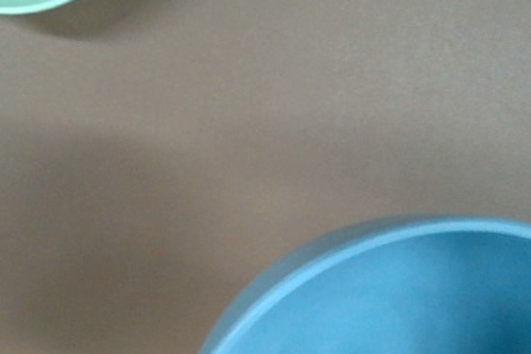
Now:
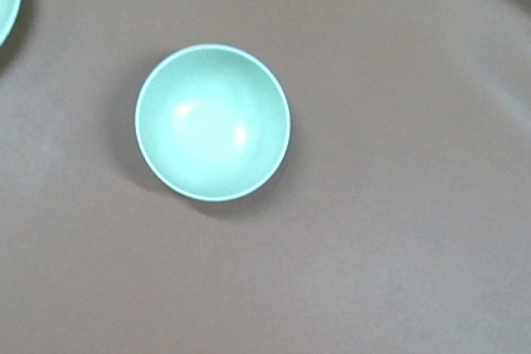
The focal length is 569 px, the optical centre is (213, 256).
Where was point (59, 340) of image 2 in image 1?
out of view
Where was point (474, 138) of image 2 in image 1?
out of view
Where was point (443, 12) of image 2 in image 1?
out of view
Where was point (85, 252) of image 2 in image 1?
out of view
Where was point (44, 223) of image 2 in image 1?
out of view
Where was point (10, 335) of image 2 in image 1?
out of view
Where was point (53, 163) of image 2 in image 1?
out of view
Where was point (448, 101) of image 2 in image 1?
out of view
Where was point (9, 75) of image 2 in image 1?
out of view
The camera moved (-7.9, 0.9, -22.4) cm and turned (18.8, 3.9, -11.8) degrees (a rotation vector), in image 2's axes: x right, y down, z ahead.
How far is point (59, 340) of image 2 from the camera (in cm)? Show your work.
Same point in image 1: out of view, so can't triangulate
Estimated depth ≈ 53.3 cm
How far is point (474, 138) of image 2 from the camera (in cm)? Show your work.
Same point in image 1: out of view, so can't triangulate
Estimated depth ≈ 57.9 cm
